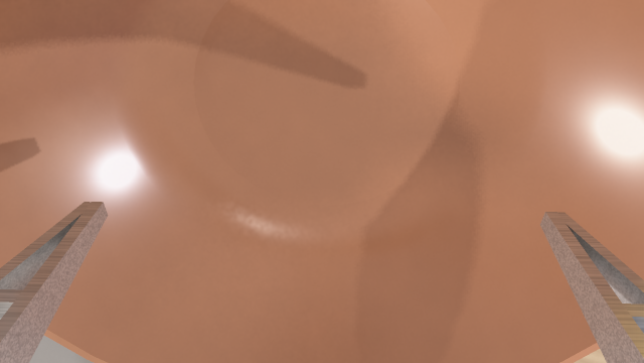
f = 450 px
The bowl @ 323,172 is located 0.04m from the end effector's fingertips.
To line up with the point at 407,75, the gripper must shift right.
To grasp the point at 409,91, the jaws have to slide right.
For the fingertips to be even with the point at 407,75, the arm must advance 0.04m.
